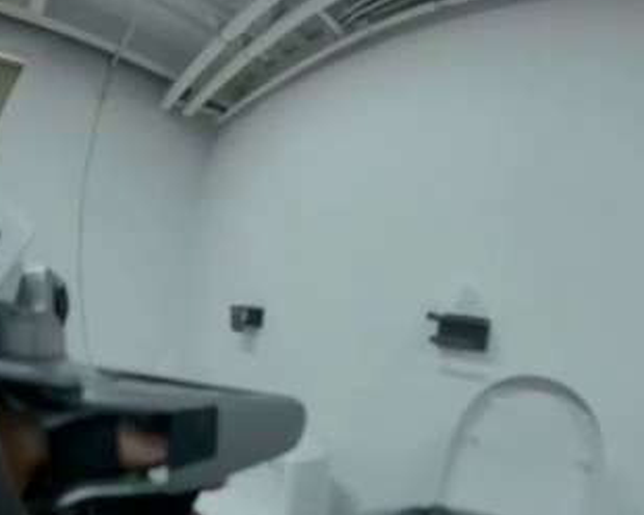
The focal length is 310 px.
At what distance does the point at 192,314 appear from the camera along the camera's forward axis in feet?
7.584

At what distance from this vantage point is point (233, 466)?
9.9 cm

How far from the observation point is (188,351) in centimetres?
227.0

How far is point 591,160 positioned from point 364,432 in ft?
3.834

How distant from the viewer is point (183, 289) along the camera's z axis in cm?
252.6

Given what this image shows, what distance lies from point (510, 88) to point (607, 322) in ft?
2.864

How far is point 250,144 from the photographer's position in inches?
88.51

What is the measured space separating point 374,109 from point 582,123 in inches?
34.44

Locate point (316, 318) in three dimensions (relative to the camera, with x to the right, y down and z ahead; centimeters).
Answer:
(-2.7, 25.0, 132.0)

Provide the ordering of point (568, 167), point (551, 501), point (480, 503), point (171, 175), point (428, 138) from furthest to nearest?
point (171, 175)
point (428, 138)
point (568, 167)
point (480, 503)
point (551, 501)

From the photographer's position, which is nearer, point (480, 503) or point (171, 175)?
point (480, 503)

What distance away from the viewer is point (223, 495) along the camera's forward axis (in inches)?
34.23

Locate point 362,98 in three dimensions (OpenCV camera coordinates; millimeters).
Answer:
(156, -760, 1516)

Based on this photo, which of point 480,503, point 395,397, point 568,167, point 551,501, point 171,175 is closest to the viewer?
point 551,501

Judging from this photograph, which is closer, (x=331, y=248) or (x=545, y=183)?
(x=545, y=183)

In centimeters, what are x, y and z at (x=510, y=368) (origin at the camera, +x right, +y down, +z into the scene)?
(50.6, 28.6, 70.7)

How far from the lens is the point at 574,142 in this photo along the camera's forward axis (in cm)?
75.9

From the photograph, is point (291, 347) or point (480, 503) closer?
point (480, 503)

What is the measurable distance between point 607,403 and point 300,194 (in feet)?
5.007

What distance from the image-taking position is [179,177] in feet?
8.739

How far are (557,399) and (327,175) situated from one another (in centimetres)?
131.6

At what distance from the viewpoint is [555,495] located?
37.8 centimetres

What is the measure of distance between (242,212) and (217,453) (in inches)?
79.61
